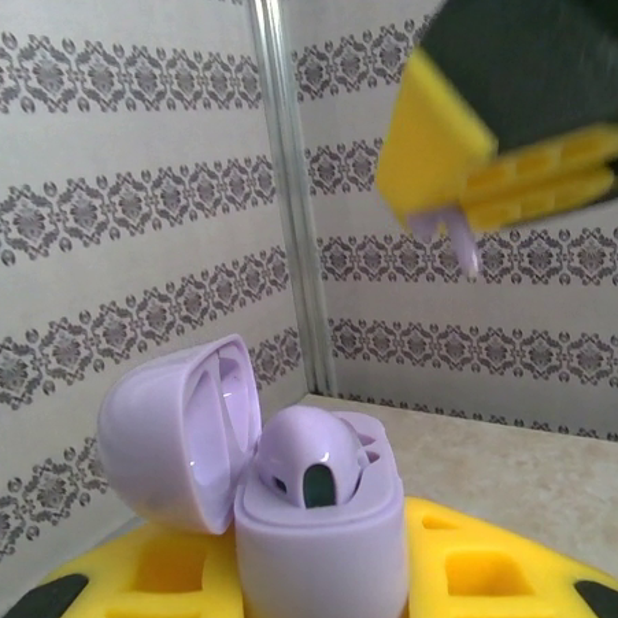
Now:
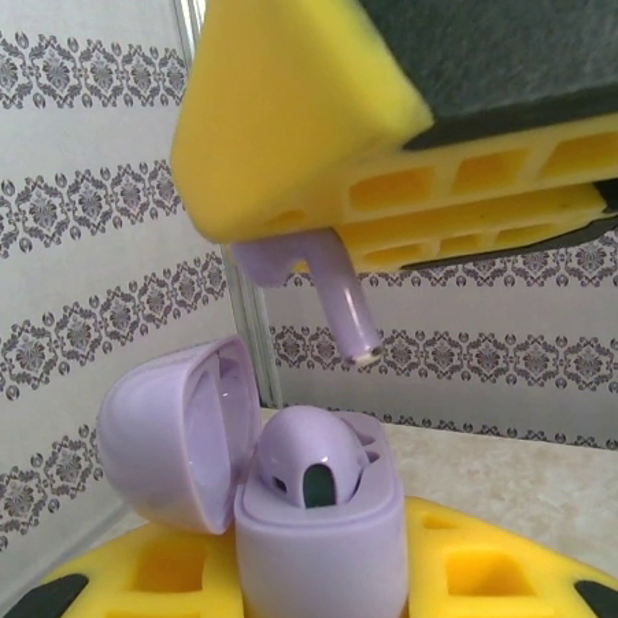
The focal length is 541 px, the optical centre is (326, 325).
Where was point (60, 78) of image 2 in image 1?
[149, 84]
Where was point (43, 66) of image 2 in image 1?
[135, 73]
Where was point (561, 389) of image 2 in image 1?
[614, 389]
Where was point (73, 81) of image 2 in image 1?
[160, 87]
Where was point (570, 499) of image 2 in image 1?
out of view
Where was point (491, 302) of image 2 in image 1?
[545, 300]
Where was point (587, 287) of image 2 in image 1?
out of view
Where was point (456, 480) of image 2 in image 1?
[505, 469]
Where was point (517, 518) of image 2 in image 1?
[563, 507]
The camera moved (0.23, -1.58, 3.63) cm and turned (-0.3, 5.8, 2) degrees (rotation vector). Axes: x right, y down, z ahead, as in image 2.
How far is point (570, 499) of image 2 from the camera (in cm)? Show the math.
Match in image 1: out of view, so can't triangulate
Estimated depth: about 53.1 cm
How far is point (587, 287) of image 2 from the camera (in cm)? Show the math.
Match in image 1: out of view, so can't triangulate
Estimated depth: about 61.6 cm
